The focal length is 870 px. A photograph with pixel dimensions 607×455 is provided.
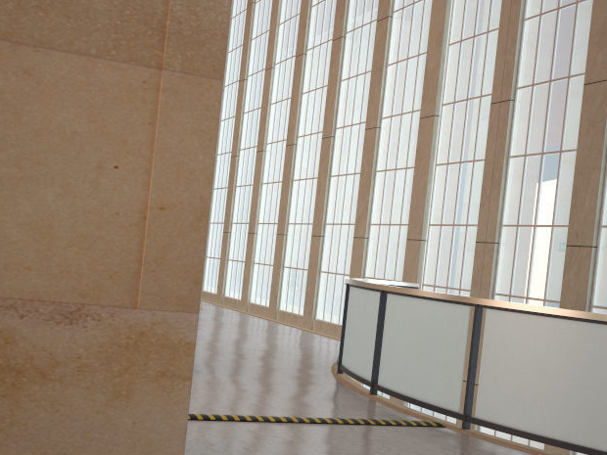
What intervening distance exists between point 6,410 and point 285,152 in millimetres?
27719

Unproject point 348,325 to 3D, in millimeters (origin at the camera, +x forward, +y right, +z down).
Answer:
(15513, 797, 1759)

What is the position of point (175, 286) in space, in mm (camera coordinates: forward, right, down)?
(7509, -1115, 513)

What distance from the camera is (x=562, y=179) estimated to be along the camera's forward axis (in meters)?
19.6

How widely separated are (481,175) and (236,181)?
61.4 feet

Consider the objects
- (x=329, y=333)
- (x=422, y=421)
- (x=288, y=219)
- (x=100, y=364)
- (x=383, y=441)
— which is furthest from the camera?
(x=288, y=219)

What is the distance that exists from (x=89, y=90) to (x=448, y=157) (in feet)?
57.6

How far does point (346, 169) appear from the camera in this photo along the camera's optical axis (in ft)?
96.8

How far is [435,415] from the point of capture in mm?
22984

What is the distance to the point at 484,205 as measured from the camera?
71.8 ft

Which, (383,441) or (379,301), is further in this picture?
(379,301)

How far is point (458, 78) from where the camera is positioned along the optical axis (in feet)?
78.4

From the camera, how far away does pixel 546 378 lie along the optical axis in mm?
10531

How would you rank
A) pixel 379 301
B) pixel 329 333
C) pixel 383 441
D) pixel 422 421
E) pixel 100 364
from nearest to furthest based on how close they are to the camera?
pixel 100 364 → pixel 383 441 → pixel 422 421 → pixel 379 301 → pixel 329 333

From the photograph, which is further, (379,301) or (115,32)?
(379,301)

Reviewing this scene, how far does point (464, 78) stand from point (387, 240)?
547 centimetres

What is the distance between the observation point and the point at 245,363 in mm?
15998

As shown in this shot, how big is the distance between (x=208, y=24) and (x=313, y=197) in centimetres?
2409

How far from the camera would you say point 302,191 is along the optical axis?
3269 cm

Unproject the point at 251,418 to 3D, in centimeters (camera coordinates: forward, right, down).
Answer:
(1047, -64, 233)

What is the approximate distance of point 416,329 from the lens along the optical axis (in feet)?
41.3

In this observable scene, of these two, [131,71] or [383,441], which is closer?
[131,71]

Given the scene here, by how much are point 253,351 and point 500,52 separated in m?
9.99
